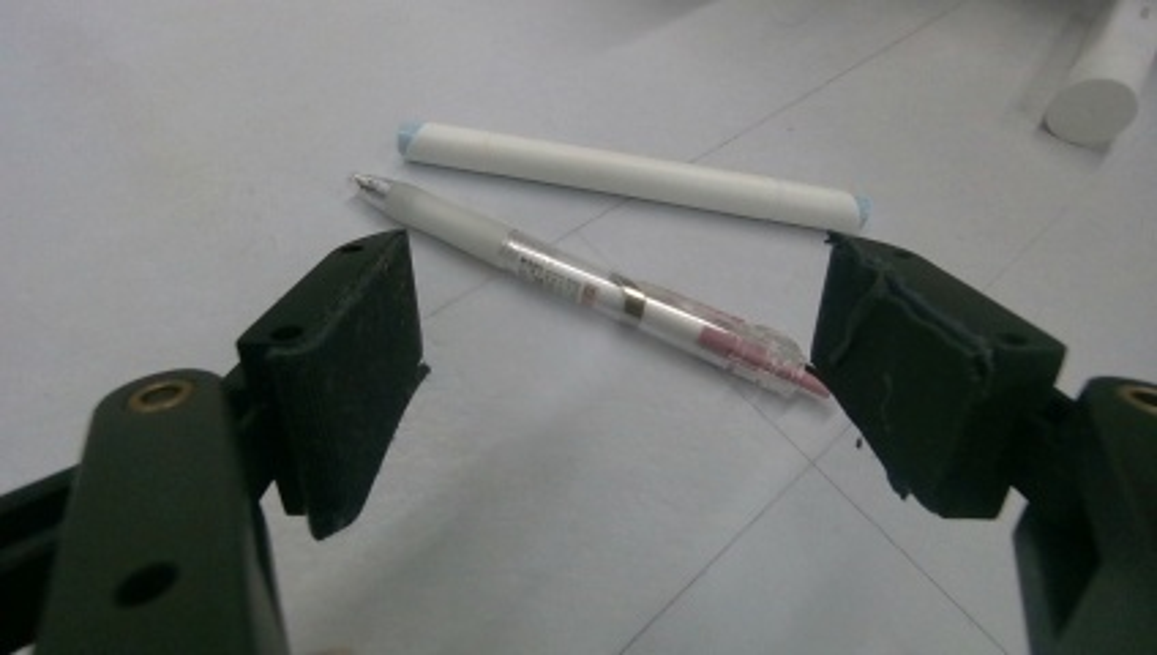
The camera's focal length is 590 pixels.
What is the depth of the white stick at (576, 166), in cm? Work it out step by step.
Physical size ~ 14.6 cm
Edges: (398, 137), (867, 215)
Apparent size = sqrt((867 - 398)**2 + (215 - 137)**2) = 475 px
Depth = focal length * physical size / apparent size = 590 * 14.6 / 475 = 18.1 cm
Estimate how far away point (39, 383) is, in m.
0.142
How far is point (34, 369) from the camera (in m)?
0.143
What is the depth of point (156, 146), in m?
0.185
